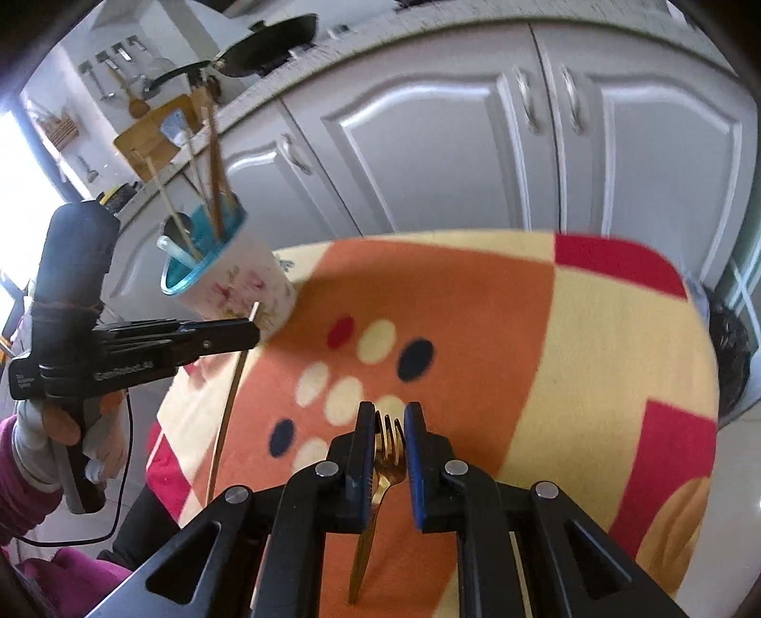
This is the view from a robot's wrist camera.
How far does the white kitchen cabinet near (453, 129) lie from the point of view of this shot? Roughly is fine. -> Roughly 15 inches.
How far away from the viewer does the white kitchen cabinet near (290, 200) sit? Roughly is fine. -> Depth: 25 inches.
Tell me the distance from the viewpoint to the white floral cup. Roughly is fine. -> Its depth is about 9 inches.
